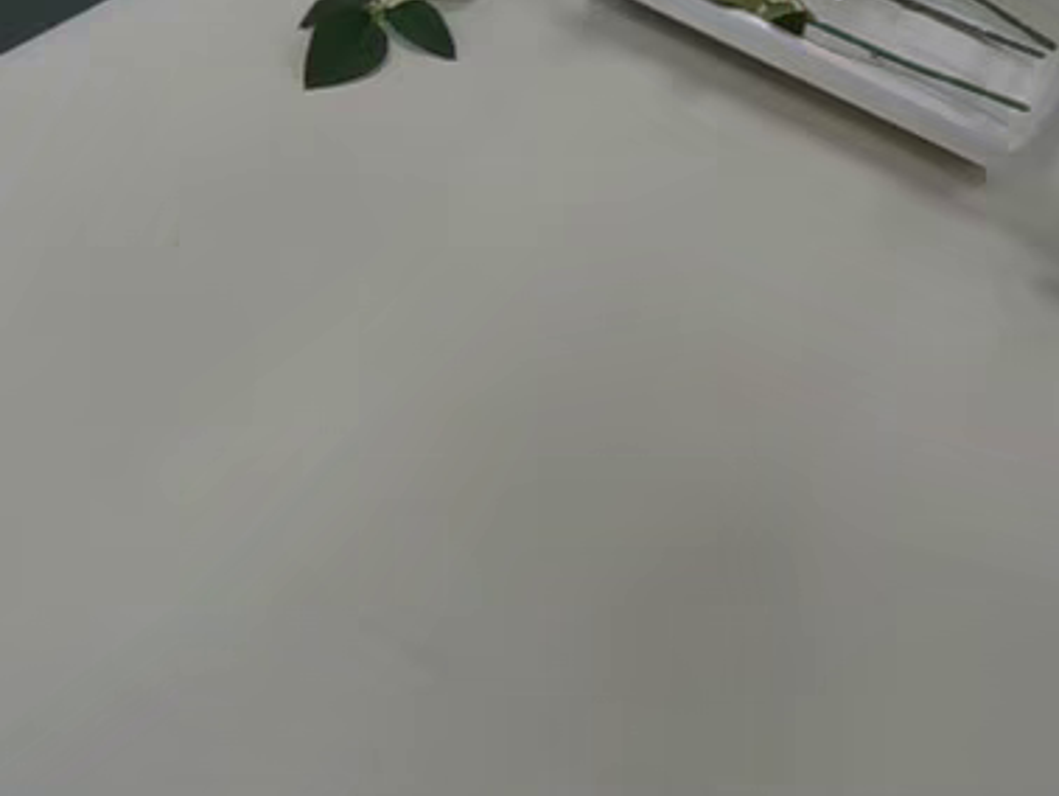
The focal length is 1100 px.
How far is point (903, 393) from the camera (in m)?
0.603
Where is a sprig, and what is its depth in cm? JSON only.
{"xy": [348, 29], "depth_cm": 68.2}
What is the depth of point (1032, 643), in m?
0.519
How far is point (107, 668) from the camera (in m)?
0.414
